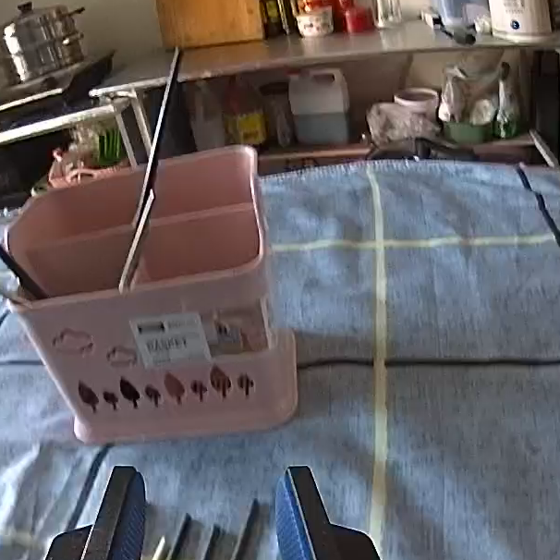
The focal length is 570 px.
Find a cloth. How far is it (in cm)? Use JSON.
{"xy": [510, 412], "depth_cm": 29.4}
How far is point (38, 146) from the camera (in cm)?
154.7
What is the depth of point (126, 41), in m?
1.61
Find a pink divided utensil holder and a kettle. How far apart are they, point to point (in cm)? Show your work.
Pink divided utensil holder: pixel (187, 353), depth ≈ 31.7 cm
Kettle: pixel (525, 3), depth ≈ 88.6 cm
Gap in the image plane ≈ 97.7 cm
Depth gap = 88.6 − 31.7 = 56.9 cm
Total distance = √(gap in the image plane² + depth gap²) = √(97.7² + 56.9²) = 113.1 cm
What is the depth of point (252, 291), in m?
0.29
